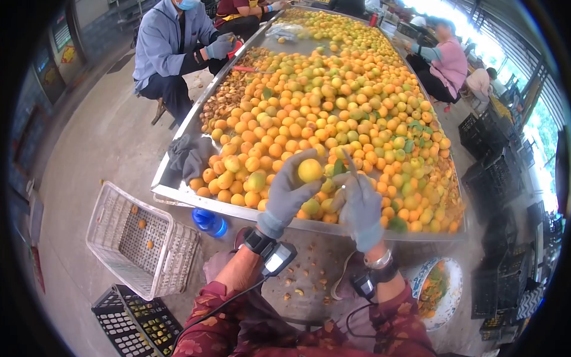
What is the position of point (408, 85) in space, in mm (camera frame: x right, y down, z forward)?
(552, -414, 617)

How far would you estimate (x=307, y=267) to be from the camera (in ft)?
2.498

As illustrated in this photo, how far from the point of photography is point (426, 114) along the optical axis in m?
0.511

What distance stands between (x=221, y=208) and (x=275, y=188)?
17.2 cm

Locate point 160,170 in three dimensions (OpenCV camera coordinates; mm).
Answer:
(-353, -21, 436)

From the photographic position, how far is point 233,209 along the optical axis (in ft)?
1.332

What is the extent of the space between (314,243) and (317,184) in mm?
589

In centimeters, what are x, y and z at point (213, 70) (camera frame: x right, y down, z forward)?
(-46.5, -68.8, 97.4)

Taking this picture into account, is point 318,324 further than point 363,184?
Yes

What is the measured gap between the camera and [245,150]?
503 mm

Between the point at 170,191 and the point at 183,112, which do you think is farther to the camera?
the point at 183,112

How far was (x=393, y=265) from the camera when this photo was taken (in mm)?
264

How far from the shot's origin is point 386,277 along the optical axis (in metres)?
0.258

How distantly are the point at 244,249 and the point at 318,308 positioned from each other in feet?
2.099

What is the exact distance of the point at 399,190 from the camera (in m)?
0.507

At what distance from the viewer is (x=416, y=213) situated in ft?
1.461

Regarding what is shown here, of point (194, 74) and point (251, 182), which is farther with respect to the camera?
point (194, 74)

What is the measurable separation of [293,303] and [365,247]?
23.71 inches

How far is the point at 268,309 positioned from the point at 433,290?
63.6 cm

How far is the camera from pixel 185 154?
1.493 feet

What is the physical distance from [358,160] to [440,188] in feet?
1.108

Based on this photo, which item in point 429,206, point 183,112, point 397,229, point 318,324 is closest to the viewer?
point 397,229

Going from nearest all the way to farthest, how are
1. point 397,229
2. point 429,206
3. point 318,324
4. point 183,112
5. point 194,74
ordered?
point 397,229 < point 429,206 < point 318,324 < point 183,112 < point 194,74
